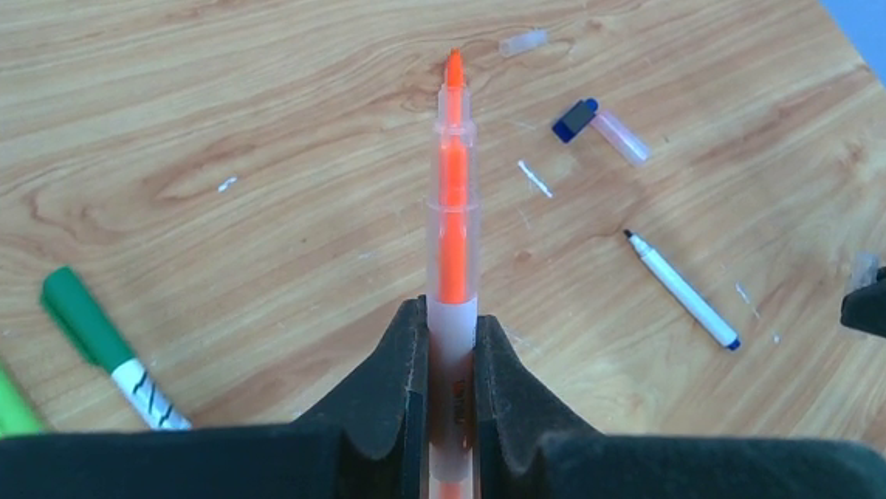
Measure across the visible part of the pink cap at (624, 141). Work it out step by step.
Physical size ≈ 3.9 cm
Opposite edges: (596, 114), (644, 160)
Size in pixels = √((644 − 596)² + (160 − 114)²) = 66 px
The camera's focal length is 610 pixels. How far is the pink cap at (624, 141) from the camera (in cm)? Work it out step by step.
Distance from the camera = focal length × physical size / size in pixels = 610 × 3.9 / 66 = 36.0 cm
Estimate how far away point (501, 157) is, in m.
0.323
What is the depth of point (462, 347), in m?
0.117
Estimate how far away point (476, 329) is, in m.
0.126
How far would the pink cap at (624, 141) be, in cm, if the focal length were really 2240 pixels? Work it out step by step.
Distance from the camera = focal length × physical size / size in pixels = 2240 × 3.9 / 66 = 132.4 cm
